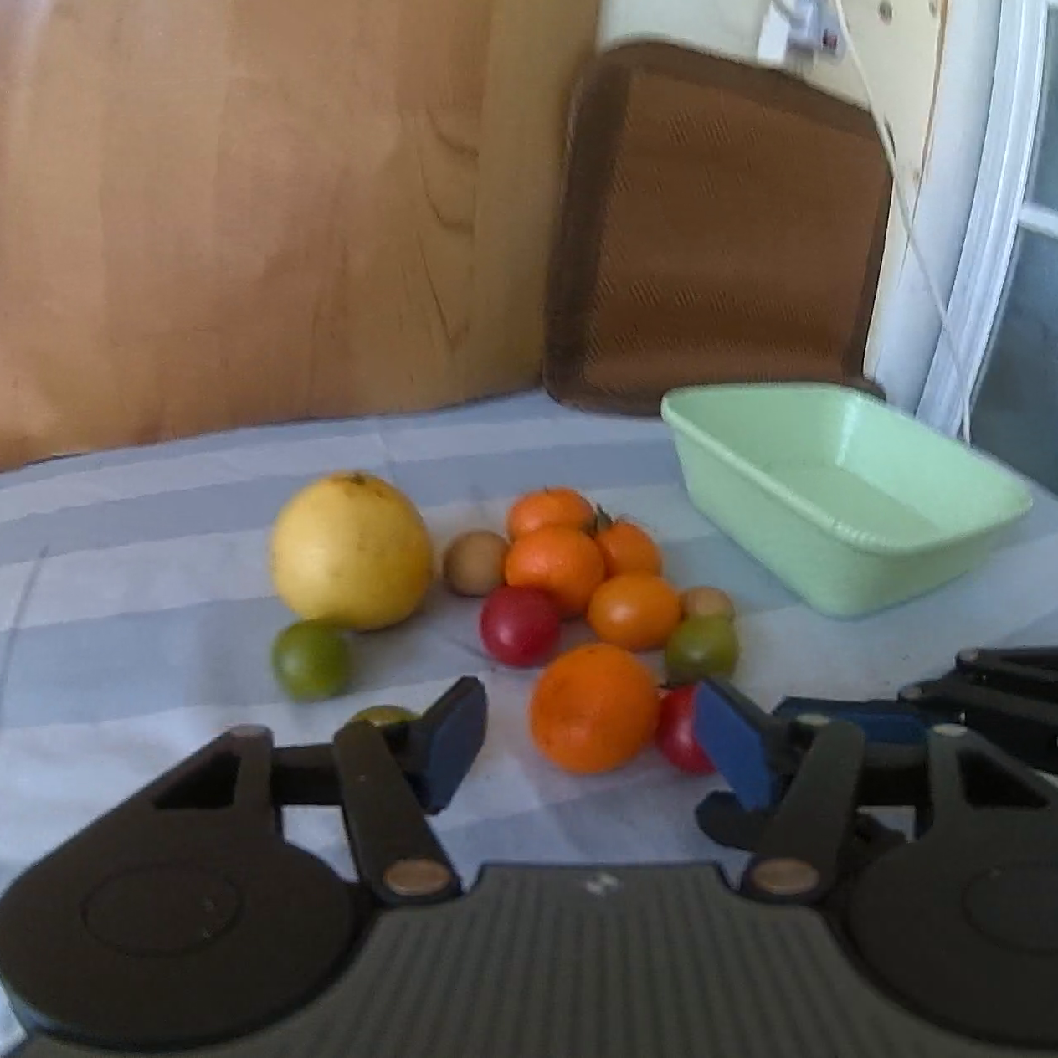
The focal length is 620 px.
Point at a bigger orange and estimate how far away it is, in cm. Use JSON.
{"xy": [596, 709], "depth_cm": 17.4}
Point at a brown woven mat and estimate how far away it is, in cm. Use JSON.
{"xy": [720, 255], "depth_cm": 48.4}
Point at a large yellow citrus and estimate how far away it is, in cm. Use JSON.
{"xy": [351, 552], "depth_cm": 20.4}
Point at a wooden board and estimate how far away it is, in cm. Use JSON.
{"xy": [209, 205], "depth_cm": 28.7}
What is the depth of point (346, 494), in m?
0.211
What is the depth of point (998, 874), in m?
0.053
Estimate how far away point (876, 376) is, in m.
0.677
